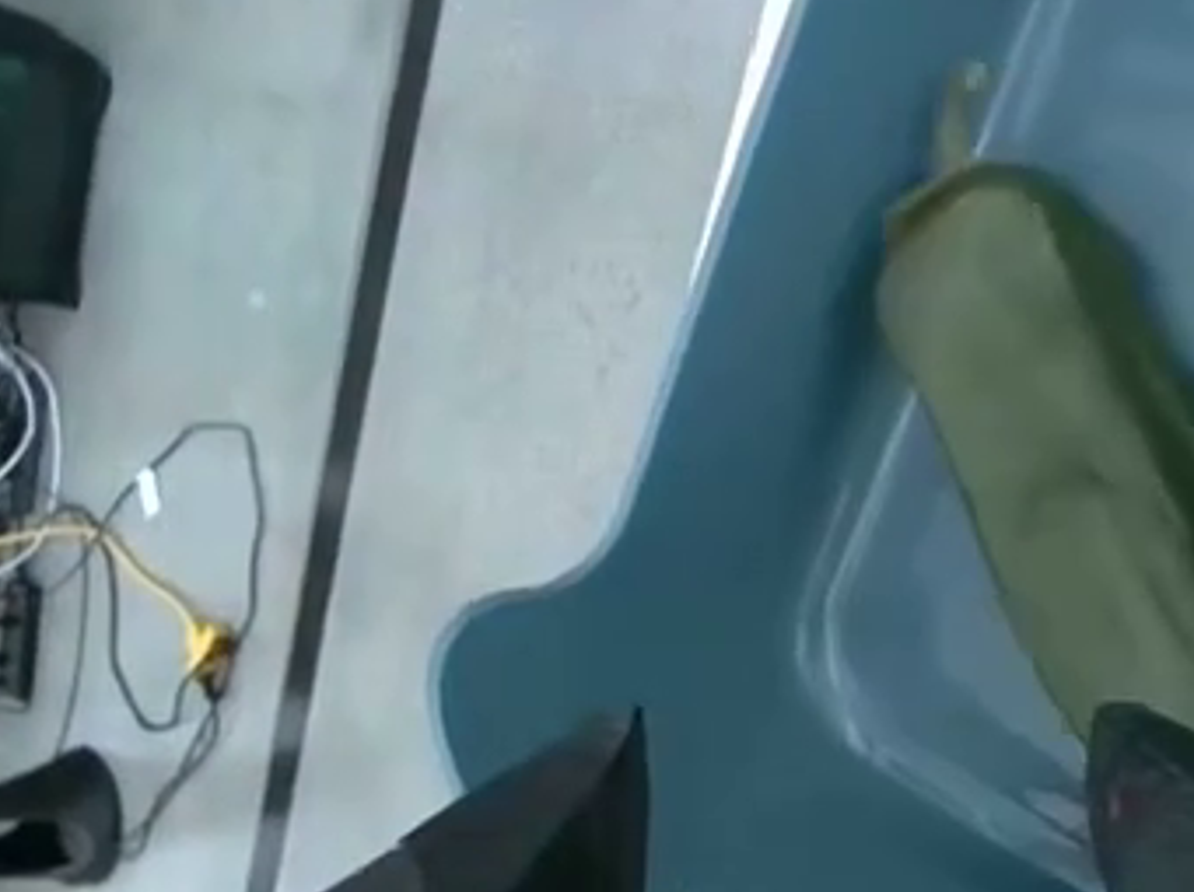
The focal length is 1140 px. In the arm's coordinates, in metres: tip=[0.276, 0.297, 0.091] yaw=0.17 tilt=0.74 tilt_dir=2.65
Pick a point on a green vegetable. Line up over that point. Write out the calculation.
Green vegetable: pixel (1139, 571)
Going straight down, the gripper lands at: (1155, 717)
Error right in the picture ≈ 0.008 m
Error up in the picture ≈ 0.021 m
Picture right, in the arm's axes = (cos(yaw), sin(yaw)) = (cos(0.17), sin(0.17)) = (0.986, 0.169)
Picture up, in the arm's axes = (-sin(yaw), cos(yaw)) = (-0.169, 0.986)
Move = error right × picture right + error up × picture up = 0.008 × (0.986, 0.169) + 0.021 × (-0.169, 0.986) = (0.004, 0.022) m
Goal = tip + move = (0.276, 0.297) + (0.004, 0.022) = (0.280, 0.319) m
Length of the move = √(0.004² + 0.022²) = 0.022 m
Already lined up (within 0.02 m)? 0.022 ≥ 0.02, so no
